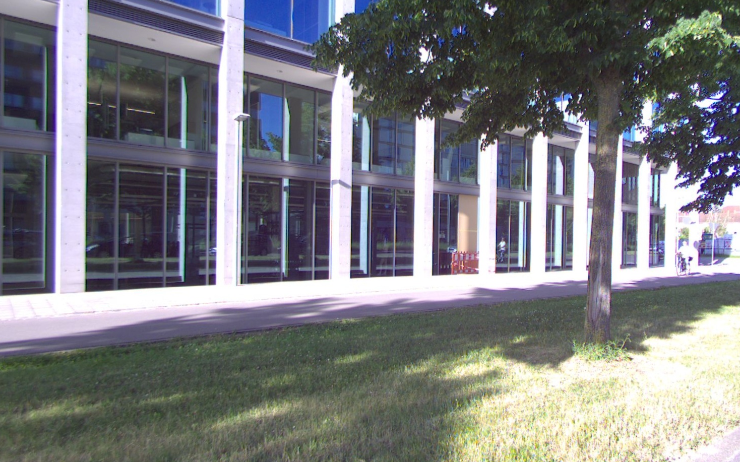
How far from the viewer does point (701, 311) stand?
9820 millimetres

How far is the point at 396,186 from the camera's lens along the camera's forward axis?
20.4 m

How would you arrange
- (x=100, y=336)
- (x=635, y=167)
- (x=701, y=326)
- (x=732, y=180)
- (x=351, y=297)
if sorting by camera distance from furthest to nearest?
(x=635, y=167), (x=732, y=180), (x=351, y=297), (x=701, y=326), (x=100, y=336)

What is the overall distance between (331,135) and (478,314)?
9.06 meters

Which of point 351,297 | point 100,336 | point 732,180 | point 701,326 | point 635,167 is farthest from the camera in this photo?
point 635,167

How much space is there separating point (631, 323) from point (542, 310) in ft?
5.97

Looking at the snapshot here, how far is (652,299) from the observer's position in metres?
12.0

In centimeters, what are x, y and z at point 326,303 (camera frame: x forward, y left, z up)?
(1114, 94, -153)

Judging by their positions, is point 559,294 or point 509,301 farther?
point 559,294

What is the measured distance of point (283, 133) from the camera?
57.1 feet

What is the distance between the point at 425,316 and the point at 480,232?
39.3ft

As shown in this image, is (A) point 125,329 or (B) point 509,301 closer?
(A) point 125,329

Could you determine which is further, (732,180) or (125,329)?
(732,180)

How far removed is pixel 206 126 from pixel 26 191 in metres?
4.98

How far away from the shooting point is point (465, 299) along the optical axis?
12119 millimetres

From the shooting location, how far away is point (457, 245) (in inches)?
888

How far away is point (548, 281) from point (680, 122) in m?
6.66

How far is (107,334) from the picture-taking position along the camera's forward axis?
771cm

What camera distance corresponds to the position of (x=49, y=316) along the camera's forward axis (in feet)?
30.0

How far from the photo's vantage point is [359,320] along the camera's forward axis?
29.8 feet

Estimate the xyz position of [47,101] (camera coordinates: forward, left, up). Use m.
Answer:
(14.94, 9.08, 3.52)

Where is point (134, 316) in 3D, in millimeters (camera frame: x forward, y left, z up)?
(9252, 4179, -1472)

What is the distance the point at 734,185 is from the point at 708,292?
3021 mm
